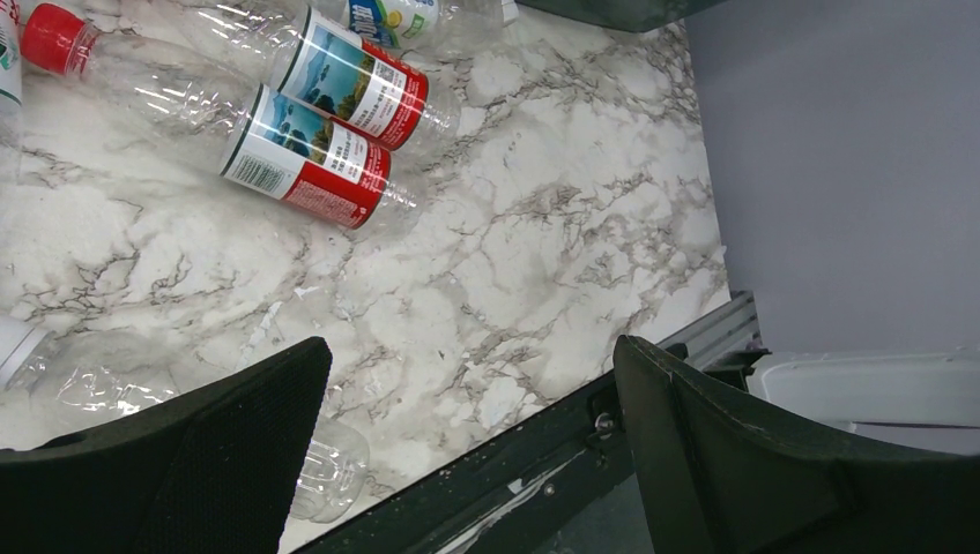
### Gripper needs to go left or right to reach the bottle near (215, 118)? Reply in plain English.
I'm going with left.

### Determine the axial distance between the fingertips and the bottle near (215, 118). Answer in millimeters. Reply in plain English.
Close to 178 mm.

